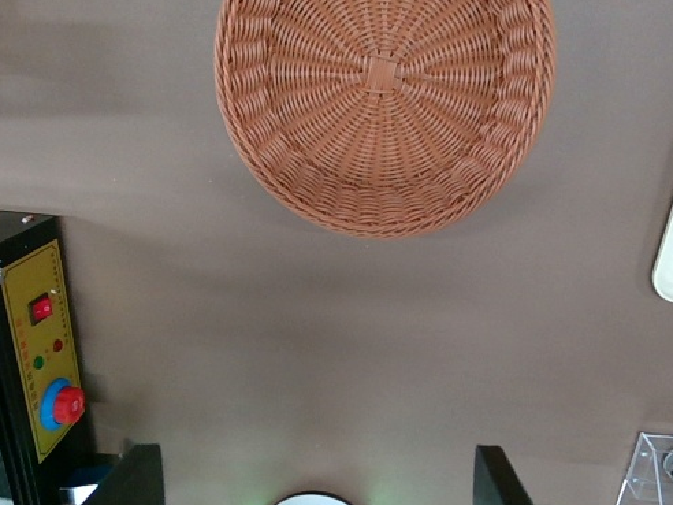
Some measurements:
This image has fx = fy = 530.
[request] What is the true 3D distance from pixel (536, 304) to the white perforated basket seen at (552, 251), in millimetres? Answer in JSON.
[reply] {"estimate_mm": null}
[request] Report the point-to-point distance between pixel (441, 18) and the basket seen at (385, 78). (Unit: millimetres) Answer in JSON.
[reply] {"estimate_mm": 71}
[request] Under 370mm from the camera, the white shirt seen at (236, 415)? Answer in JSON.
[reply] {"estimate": null}
